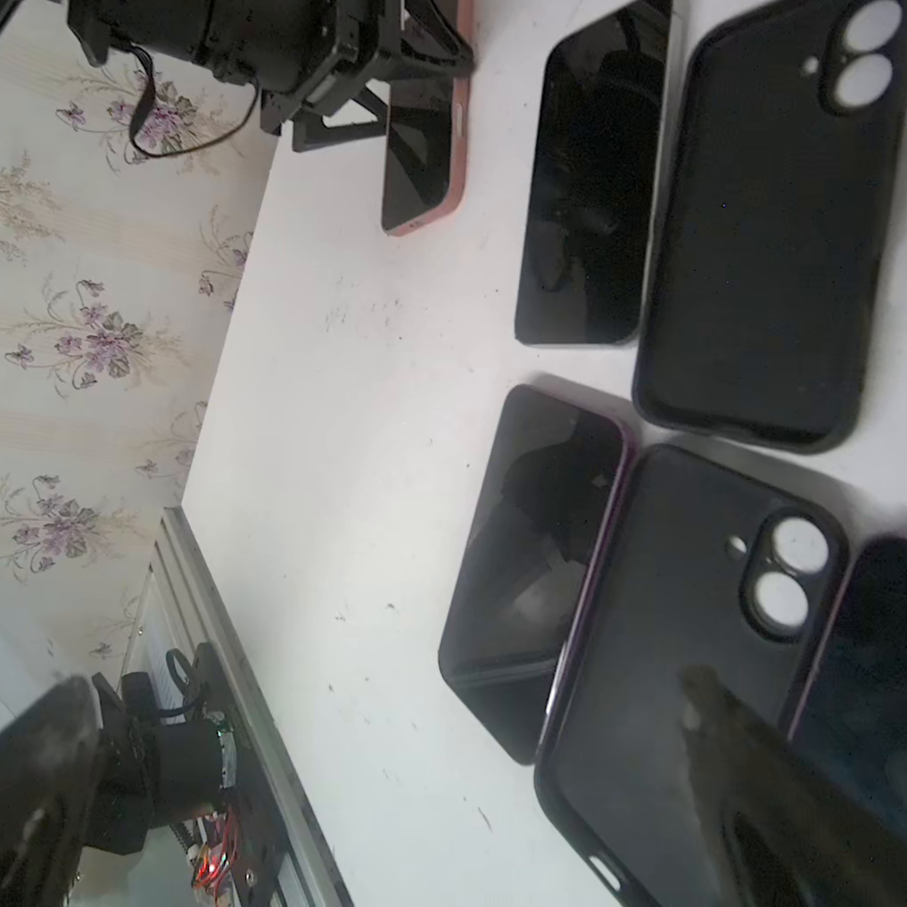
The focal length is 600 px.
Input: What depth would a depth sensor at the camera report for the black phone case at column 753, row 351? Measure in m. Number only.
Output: 0.214
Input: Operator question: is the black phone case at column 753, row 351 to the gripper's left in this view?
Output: No
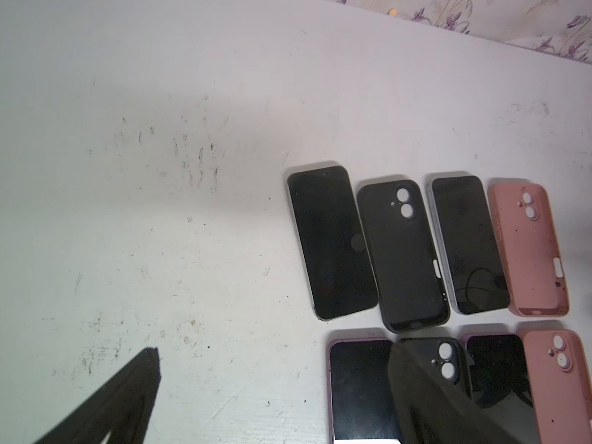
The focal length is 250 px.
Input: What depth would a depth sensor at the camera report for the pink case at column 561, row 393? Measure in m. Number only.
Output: 0.273
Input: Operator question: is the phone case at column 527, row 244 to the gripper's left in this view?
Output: No
